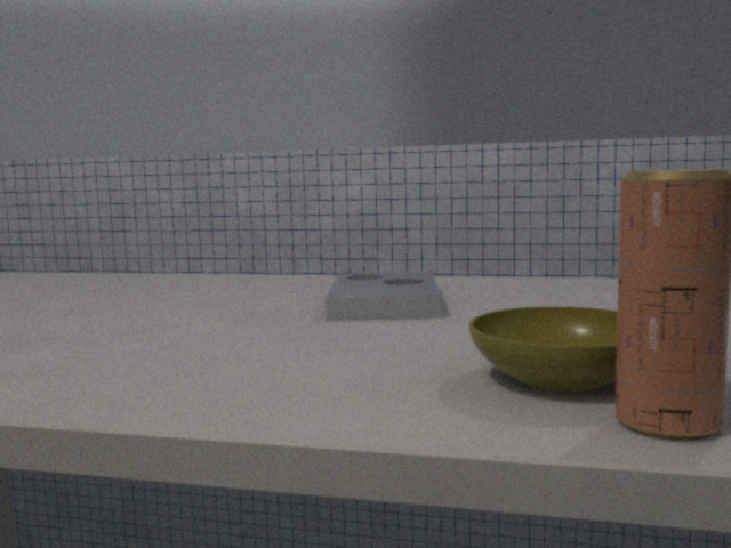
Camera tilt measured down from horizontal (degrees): 8
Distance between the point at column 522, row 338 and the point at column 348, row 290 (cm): 23.4
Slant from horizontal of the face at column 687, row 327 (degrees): 90
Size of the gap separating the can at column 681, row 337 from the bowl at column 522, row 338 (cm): 0.5
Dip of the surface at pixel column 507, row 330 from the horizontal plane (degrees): 57
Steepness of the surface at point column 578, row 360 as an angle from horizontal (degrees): 70
